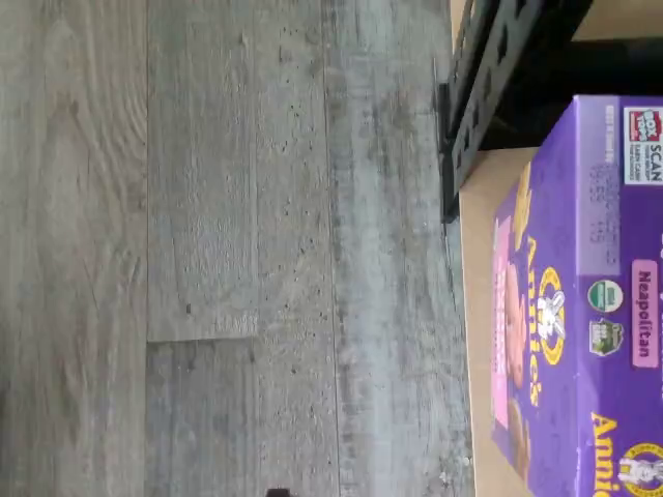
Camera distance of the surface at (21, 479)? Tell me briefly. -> Depth: 18.3 inches.
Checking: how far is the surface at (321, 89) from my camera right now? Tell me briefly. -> That's 19.2 inches.
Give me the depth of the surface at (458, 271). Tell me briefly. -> Roughly 18.2 inches.
